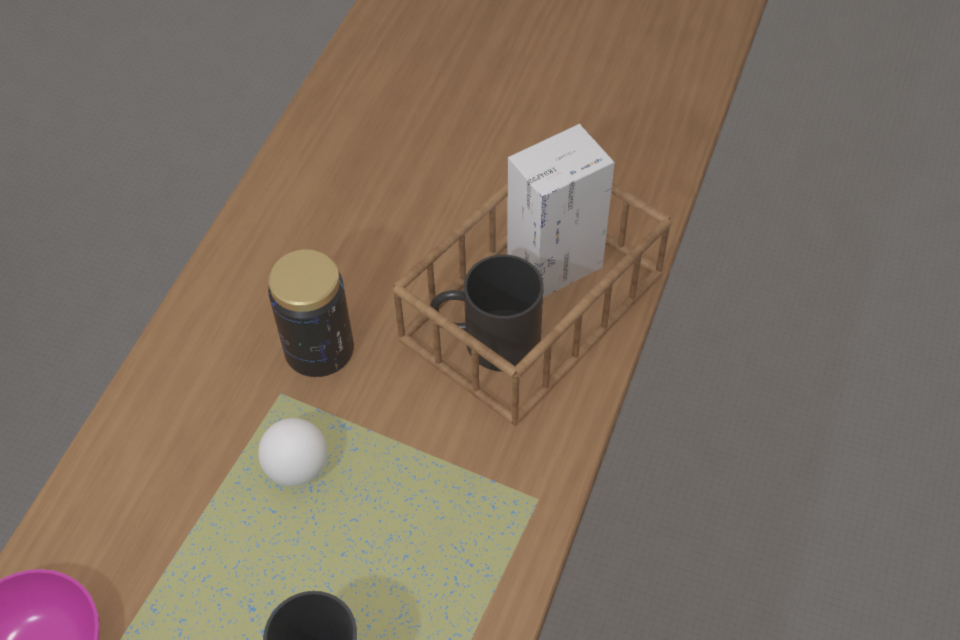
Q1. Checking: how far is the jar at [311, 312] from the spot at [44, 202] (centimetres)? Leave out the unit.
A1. 150

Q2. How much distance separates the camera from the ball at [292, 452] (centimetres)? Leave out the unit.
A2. 116

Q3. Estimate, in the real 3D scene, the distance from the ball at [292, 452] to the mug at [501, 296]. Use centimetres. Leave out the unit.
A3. 29

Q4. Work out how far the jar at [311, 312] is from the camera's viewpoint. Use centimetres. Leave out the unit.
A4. 119

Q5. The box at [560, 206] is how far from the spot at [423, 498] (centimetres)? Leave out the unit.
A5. 32

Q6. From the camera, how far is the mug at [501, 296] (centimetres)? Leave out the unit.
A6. 130

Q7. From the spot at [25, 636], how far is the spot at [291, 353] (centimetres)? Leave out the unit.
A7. 36

